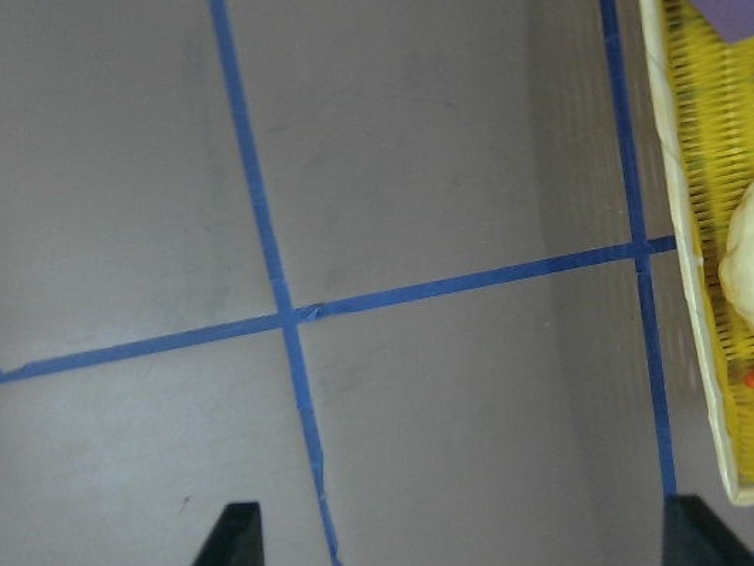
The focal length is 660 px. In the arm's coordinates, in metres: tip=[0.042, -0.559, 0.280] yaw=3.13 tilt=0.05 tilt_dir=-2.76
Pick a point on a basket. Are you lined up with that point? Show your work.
Basket: at (729, 104)
Spot straight below the gripper: (413, 328)
Offset right in the image ≈ 0.203 m
Offset up in the image ≈ 0.141 m
Image right, in the arm's axes = (cos(yaw), sin(yaw)) = (cos(3.13), sin(3.13)) = (-1.000, 0.012)
Image up, in the arm's axes = (-sin(yaw), cos(yaw)) = (-0.012, -1.000)
Move = offset right × image right + offset up × image up = 0.203 × (-1.000, 0.012) + 0.141 × (-0.012, -1.000) = (-0.205, -0.139) m
Goal = tip + move = (0.042, -0.559) + (-0.205, -0.139) = (-0.163, -0.698) m
Distance to move = √((-0.205)² + (-0.139)²) = 0.248 m
Lined up (within 0.02 m)? 0.248 ≥ 0.02, so no
